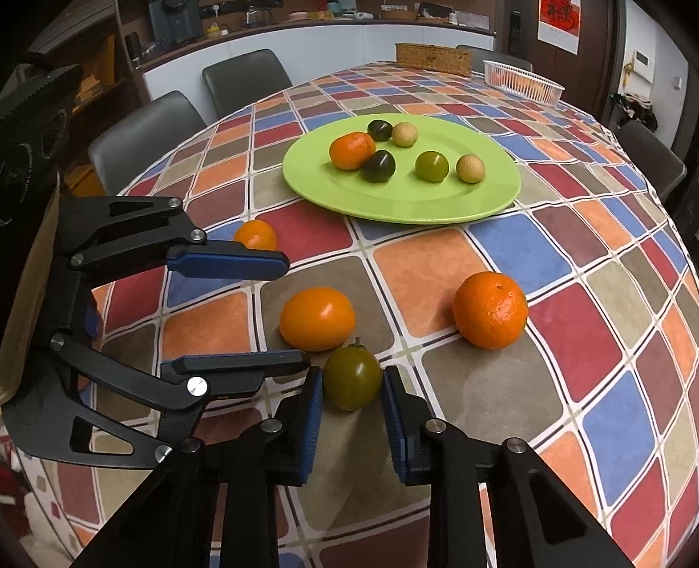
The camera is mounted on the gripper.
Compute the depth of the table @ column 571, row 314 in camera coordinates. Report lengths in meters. 0.136 meters
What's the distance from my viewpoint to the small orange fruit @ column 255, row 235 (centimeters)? 16.2 centimeters
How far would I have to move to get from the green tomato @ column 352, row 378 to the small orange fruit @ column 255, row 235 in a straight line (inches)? 4.2 inches
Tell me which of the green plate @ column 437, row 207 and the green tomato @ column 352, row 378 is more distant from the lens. The green plate
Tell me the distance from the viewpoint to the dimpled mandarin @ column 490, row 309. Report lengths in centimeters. 11.3 centimeters
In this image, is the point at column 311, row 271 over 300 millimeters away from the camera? No
